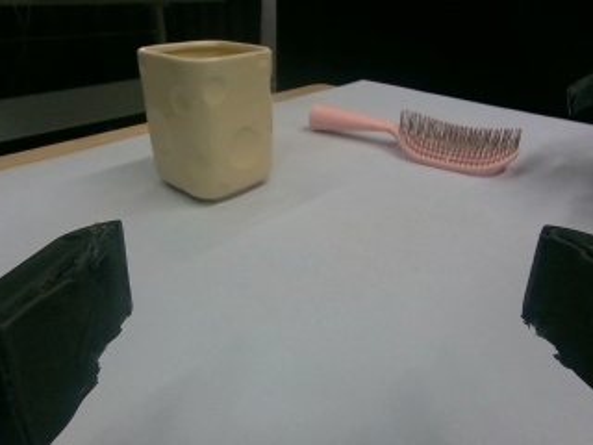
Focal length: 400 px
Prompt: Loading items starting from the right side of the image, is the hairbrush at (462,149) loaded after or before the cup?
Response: Before

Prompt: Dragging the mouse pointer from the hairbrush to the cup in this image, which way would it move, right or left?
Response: Left

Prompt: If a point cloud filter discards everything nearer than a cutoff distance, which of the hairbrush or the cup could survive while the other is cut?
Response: The hairbrush

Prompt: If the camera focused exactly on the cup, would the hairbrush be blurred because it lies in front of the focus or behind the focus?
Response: Behind the focus

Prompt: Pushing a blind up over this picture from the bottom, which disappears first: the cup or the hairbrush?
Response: The hairbrush

